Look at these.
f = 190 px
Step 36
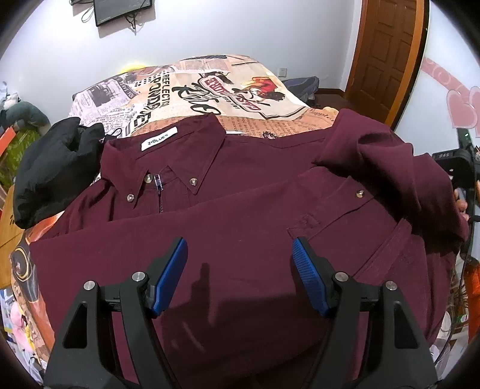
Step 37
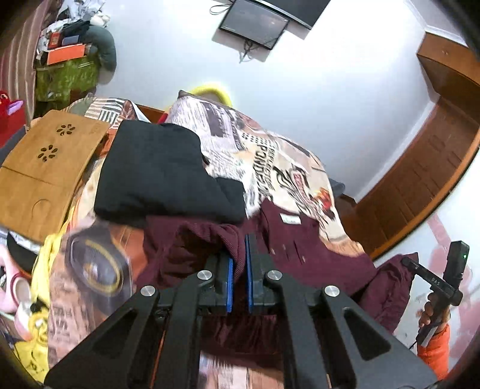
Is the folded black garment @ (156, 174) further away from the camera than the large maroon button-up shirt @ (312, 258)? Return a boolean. false
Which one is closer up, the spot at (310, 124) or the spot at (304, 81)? spot at (304, 81)
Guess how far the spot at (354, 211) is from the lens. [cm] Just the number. 206.6
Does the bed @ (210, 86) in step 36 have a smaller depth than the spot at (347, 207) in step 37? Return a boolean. true
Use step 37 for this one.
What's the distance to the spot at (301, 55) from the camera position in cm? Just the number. 101.2
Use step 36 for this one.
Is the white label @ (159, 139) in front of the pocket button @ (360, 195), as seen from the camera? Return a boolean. false
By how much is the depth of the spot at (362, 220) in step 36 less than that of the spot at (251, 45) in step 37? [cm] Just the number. 82.4
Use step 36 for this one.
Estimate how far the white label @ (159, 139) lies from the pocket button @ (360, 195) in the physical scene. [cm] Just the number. 27.5
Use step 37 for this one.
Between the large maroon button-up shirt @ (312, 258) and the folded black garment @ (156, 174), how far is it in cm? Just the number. 35.4
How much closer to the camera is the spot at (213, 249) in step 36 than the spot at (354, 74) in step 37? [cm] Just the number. 91.0
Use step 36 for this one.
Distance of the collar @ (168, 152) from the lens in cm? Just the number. 24.0
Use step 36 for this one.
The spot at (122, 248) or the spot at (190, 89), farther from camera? spot at (190, 89)
